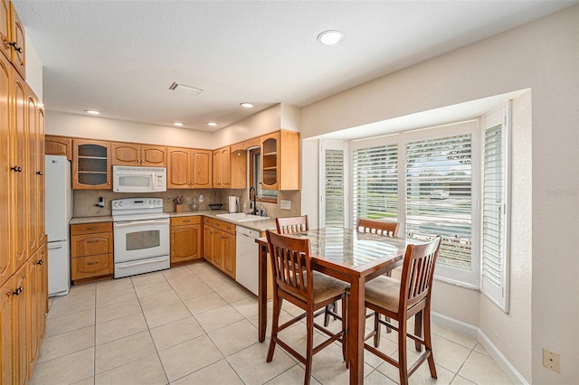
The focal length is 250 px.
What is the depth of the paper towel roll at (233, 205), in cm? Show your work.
Endpoints: (233, 195), (233, 213)
Physical size ≈ 32.1 cm
Size in pixels = 213 − 195 = 18 px
Depth = focal length × physical size / size in pixels = 250 × 32.1 / 18 = 445.8 cm
